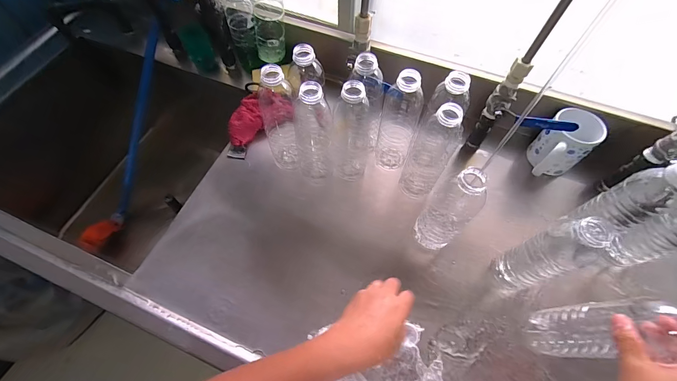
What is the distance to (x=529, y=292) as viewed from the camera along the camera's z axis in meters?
0.500

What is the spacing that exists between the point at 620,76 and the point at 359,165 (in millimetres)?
532

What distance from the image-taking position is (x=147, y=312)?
50.0 cm

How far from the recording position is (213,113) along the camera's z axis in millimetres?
994

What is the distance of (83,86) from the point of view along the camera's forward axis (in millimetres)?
932

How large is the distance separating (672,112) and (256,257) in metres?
0.793

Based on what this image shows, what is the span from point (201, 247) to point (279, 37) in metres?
0.438

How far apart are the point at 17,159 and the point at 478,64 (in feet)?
3.821

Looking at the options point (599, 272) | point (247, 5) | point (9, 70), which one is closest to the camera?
point (599, 272)

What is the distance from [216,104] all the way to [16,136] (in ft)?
1.626

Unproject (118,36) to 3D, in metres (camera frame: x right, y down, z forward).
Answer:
(-0.556, -0.389, 0.799)

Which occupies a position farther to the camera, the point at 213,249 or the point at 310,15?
the point at 310,15

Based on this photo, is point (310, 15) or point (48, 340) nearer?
point (310, 15)

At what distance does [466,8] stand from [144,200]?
970mm

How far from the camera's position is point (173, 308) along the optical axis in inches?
19.77

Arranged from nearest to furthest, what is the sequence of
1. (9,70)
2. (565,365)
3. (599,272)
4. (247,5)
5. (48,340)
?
(565,365), (599,272), (247,5), (9,70), (48,340)

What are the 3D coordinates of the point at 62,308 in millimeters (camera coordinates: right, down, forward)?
(-895, 381, 1024)

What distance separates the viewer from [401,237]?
26.03 inches

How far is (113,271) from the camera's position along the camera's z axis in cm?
53.6

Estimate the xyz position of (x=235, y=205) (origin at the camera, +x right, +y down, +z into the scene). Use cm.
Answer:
(-18.4, 2.7, 56.4)

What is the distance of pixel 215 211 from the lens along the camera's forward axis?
562 millimetres

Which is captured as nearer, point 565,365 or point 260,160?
point 565,365

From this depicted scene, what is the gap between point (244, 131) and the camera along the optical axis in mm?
627
